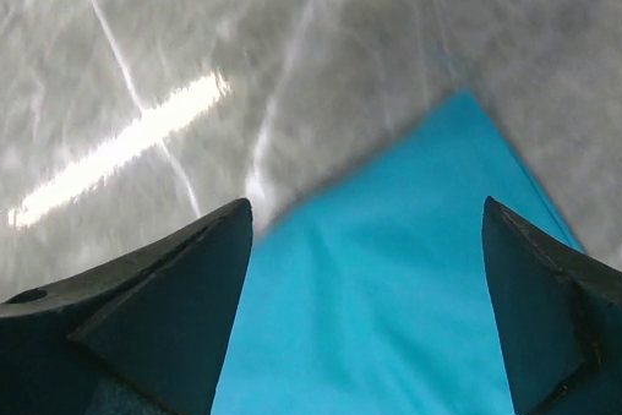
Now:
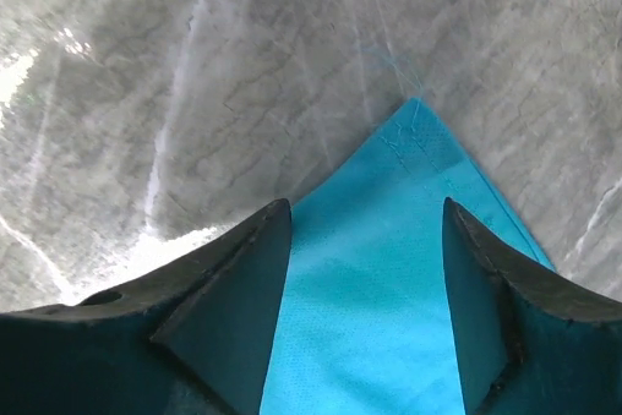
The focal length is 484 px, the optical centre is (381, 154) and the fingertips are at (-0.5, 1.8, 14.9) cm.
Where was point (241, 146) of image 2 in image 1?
[327, 115]
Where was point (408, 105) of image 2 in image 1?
[456, 97]
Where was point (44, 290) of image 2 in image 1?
[181, 206]
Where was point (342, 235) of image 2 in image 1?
[397, 200]
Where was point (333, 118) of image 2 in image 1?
[397, 101]
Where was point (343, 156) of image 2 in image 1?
[402, 131]
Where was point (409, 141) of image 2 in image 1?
[456, 127]
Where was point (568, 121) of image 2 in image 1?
[608, 129]
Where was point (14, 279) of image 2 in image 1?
[165, 195]
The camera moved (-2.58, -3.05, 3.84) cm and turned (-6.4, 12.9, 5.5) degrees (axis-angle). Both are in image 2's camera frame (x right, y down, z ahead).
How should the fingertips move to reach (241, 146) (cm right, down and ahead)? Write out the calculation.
Match in image 1: (327, 115)
Lens distortion: small
Without the rotation = (327, 115) rotated by (6.4, -12.9, -5.5) degrees = (204, 67)
Disparity in y = 67 - 146 = -79 px
Pixels from centre = 67 - 154 = -87 px
Depth = (focal length × move down - pixels from centre × move ahead) / disparity = (484 × (-3.05) - (-87) × 3.84) / (-79) = (-1476.2 - (-334.08)) / (-79) = -1142.12 / (-79) = 14.5 cm
Right of the camera = (x - centre x) × depth / focal length = (241 - 381) × 14.5 / 484 = -4.2 cm
Down from the camera = (y - centre y) × depth / focal length = (146 - 154) × 14.5 / 484 = -0.2 cm
Offset = (right, down, depth) - fingertips = (-4.2, -0.2, 14.5) - (-0.5, 1.8, 14.9) = (-3.7, -2.0, -0.4) cm
Between the fingers? maybe
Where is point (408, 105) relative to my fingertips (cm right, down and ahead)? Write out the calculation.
Match in image 1: (456, 97)
Lens distortion: small
Without the rotation = (456, 97) rotated by (6.4, -12.9, -5.5) degrees = (338, 40)
Disparity in x = 338 - 408 = -70 px
Pixels from centre = 338 - 381 = -43 px
Depth = (focal length × move right - pixels from centre × move ahead) / disparity = (484 × (-2.58) - (-43) × 3.84) / (-70) = (-1248.72 - (-165.12)) / (-70) = -1083.6 / (-70) = 15.5 cm
Right of the camera = (x - centre x) × depth / focal length = (408 - 381) × 15.5 / 484 = 0.9 cm
Down from the camera = (y - centre y) × depth / focal length = (105 - 154) × 15.5 / 484 = -1.6 cm
Offset = (right, down, depth) - fingertips = (0.9, -1.6, 15.5) - (-0.5, 1.8, 14.9) = (1.4, -3.4, 0.6) cm
Between the fingers? no
